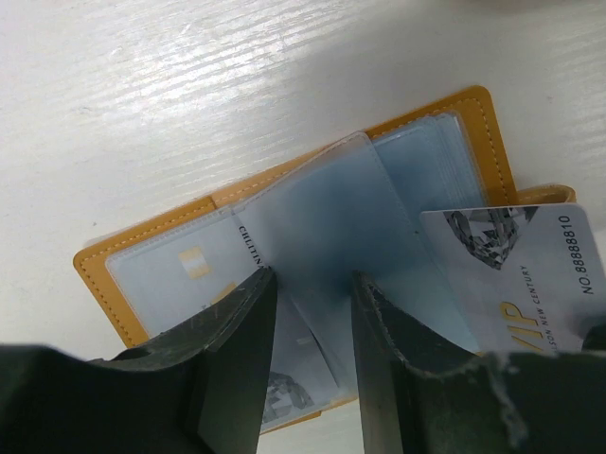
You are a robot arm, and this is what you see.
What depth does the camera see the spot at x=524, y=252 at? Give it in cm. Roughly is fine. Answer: 11 centimeters
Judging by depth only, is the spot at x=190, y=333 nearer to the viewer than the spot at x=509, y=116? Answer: yes
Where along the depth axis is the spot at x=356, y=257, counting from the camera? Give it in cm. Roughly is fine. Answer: 14 centimeters
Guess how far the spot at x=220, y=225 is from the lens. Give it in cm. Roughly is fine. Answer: 15 centimeters
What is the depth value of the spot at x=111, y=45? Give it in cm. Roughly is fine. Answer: 14 centimeters
